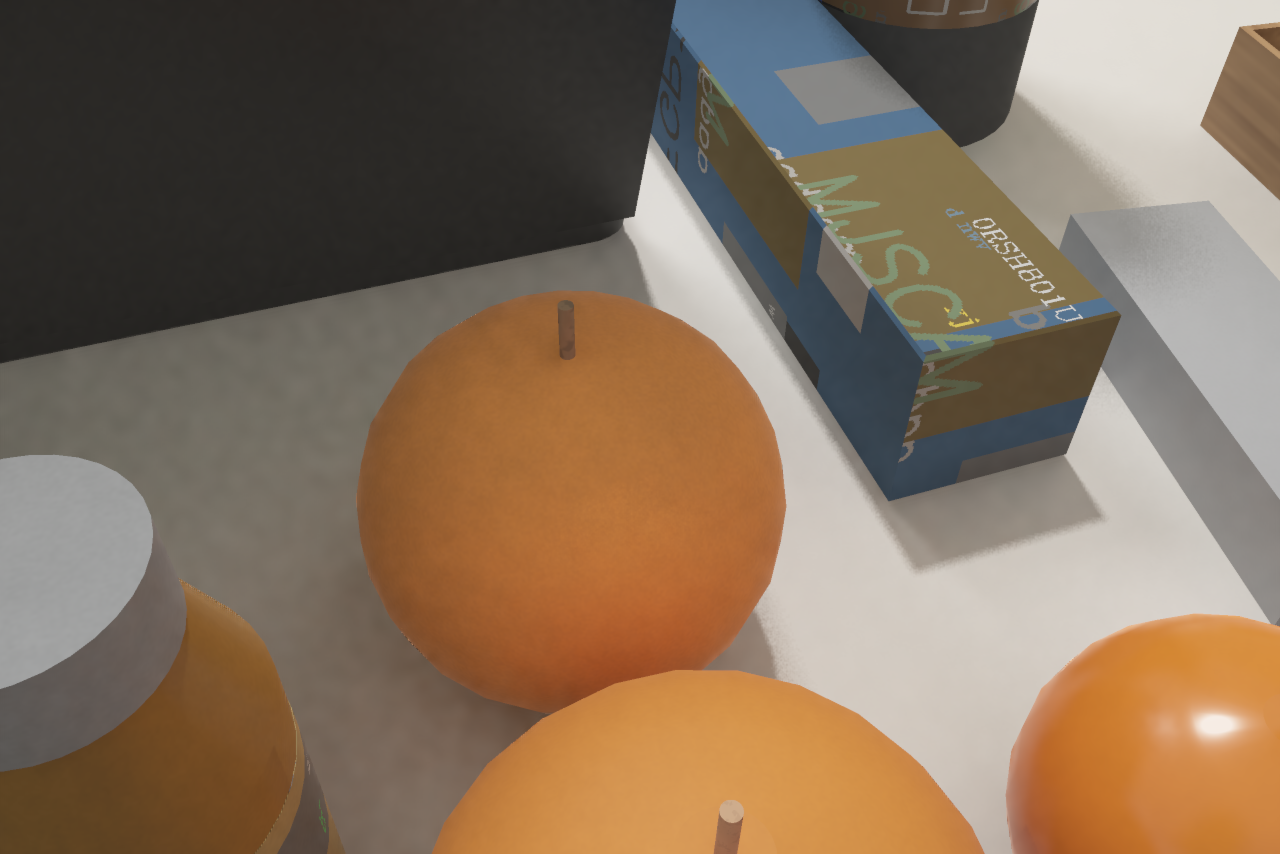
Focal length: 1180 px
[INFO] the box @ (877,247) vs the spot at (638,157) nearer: box @ (877,247)
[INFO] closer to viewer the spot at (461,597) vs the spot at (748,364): spot at (461,597)
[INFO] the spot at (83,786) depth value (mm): 119
